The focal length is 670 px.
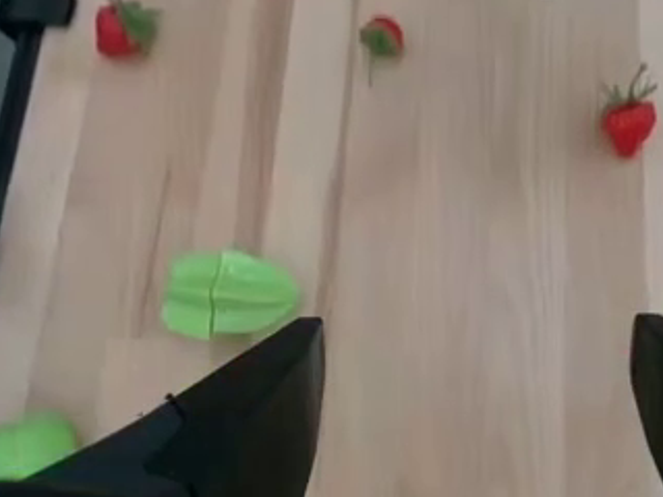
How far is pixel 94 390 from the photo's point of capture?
43.2cm

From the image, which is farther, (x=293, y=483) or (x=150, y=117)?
(x=150, y=117)

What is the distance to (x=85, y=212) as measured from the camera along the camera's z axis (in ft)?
1.520

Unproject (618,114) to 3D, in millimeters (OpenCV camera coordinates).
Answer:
(170, -79, 378)

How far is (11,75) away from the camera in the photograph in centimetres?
50.5

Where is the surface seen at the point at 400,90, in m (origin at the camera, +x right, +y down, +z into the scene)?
(0.046, -0.105, 0.438)

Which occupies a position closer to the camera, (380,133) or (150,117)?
(380,133)

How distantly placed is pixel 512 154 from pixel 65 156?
301 mm

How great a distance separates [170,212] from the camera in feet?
1.479

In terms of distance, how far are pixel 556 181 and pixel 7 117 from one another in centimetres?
38.0

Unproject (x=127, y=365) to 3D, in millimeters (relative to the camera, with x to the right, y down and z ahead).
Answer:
(-124, 72, 431)

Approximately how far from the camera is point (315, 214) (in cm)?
42.9

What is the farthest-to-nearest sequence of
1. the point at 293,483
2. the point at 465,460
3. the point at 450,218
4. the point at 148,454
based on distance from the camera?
the point at 450,218 → the point at 465,460 → the point at 293,483 → the point at 148,454

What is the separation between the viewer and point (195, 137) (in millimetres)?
460

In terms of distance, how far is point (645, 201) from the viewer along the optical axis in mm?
386

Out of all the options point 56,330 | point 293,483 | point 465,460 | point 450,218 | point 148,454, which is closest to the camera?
point 148,454

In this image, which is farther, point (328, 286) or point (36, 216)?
point (36, 216)

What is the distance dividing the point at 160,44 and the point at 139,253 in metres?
0.152

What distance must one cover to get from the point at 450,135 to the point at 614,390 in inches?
7.21

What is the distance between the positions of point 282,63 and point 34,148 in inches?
7.14

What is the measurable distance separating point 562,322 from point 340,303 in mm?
132

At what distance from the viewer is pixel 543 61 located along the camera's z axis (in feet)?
1.382

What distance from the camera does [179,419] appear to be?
7.2 centimetres
